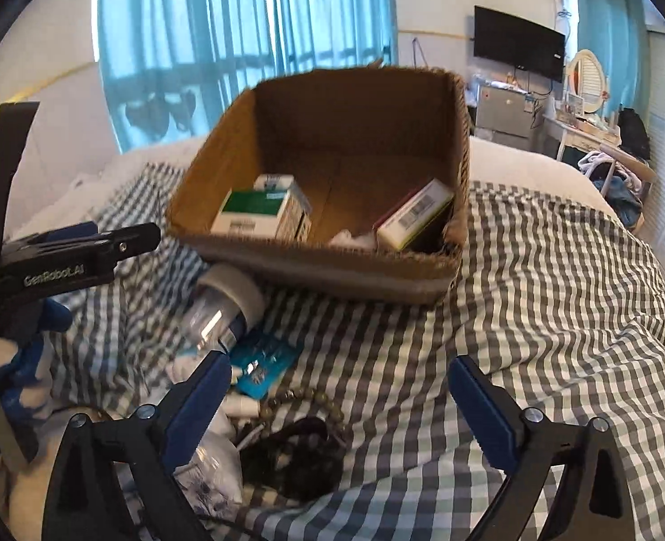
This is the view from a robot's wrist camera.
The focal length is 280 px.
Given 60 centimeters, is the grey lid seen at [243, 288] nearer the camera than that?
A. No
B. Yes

B

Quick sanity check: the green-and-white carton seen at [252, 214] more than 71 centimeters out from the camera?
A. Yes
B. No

B

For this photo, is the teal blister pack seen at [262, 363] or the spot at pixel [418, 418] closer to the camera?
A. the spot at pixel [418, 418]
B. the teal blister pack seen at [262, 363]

A

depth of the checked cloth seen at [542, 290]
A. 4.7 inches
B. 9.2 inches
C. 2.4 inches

B

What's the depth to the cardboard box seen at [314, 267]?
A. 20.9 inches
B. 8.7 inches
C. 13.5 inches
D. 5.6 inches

B

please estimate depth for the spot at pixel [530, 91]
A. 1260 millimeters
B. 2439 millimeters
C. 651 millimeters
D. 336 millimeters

A

